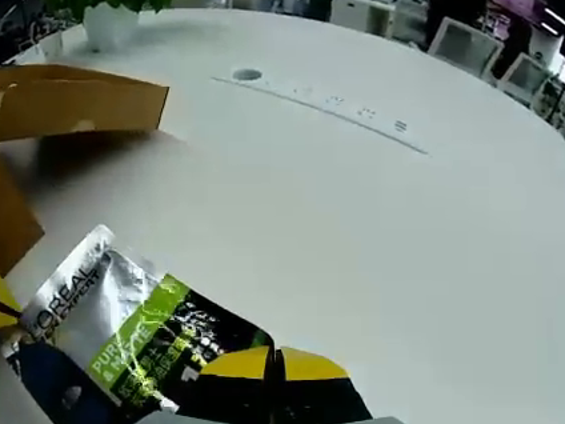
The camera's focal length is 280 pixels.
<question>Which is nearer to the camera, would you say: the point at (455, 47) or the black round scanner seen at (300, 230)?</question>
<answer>I don't see any black round scanner in this image.</answer>
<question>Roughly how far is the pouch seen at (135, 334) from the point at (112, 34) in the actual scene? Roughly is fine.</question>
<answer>Straight line: 0.67 metres.</answer>
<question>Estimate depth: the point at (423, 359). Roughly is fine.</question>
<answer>It's 0.13 metres away.</answer>
